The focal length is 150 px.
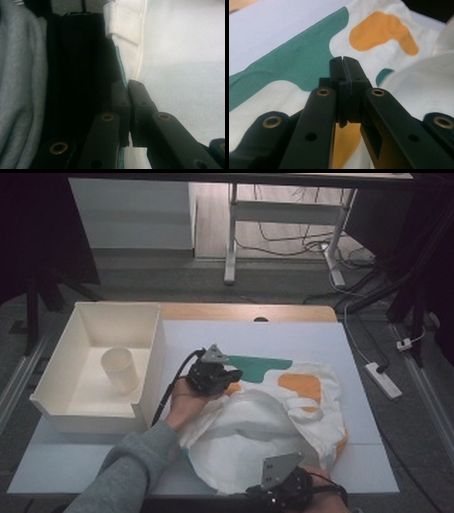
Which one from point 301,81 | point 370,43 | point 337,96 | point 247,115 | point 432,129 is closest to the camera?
point 432,129

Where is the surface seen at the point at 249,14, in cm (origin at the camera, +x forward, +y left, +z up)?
(28.1, 17.7, 13.5)

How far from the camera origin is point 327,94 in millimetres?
82

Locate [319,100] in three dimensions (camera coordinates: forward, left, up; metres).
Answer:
(0.076, 0.011, -0.008)

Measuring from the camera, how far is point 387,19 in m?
0.319

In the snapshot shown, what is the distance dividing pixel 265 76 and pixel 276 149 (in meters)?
0.180

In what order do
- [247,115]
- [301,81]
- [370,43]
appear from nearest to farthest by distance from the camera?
[247,115] → [301,81] → [370,43]

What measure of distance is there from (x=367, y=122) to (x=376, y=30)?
0.827 feet

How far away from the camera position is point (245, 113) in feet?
0.575

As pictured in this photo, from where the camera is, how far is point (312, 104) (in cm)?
7.2

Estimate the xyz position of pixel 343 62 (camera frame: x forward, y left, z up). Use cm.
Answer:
(12.2, -0.1, 1.8)

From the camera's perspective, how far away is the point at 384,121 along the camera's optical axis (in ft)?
0.207

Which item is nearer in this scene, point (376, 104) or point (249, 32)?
point (376, 104)

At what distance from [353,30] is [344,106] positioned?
0.230m

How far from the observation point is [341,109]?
91mm

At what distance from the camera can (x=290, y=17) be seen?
292mm

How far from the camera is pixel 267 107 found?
0.183m

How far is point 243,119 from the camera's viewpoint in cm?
17.1

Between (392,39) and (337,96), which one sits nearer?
(337,96)

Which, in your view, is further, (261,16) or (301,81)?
(261,16)

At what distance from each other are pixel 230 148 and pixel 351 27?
0.262 metres

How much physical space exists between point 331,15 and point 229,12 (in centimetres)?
21.7

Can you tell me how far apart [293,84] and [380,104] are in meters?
0.160
